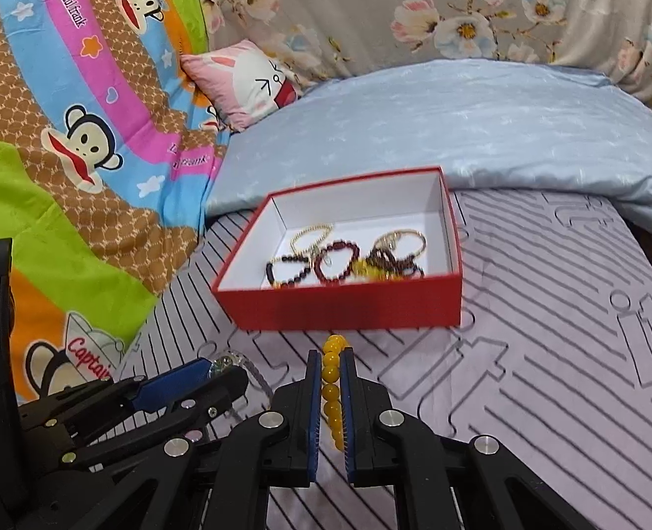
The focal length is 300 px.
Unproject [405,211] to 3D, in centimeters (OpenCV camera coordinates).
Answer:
(10.2, -7.0, 38.2)

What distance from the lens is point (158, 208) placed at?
1.711ft

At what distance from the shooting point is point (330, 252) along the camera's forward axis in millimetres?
374

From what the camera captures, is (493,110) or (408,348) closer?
(408,348)

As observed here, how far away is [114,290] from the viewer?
392 millimetres

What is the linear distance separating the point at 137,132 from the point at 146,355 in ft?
1.774

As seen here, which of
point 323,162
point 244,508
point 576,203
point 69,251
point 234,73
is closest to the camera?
point 244,508

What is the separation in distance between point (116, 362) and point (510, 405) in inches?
18.70

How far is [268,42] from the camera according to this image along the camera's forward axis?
0.943 m

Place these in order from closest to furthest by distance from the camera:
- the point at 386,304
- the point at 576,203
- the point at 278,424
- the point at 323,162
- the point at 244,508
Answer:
the point at 244,508
the point at 278,424
the point at 386,304
the point at 576,203
the point at 323,162

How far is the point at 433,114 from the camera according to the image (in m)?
0.555

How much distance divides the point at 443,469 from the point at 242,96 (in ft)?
3.421

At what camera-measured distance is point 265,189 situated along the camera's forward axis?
1.606 feet

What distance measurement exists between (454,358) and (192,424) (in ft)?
0.663

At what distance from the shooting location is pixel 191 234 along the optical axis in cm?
51.8

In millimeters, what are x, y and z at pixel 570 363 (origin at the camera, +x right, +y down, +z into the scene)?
(199, 76, 179)

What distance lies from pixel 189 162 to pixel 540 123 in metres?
0.750

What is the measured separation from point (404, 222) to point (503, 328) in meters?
0.189

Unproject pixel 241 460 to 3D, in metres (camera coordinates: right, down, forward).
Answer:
(-0.020, 0.045, 0.059)

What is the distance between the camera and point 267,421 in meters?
0.075

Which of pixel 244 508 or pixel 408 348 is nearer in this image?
pixel 244 508

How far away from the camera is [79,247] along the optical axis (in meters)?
0.369

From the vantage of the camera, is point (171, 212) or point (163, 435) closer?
point (163, 435)
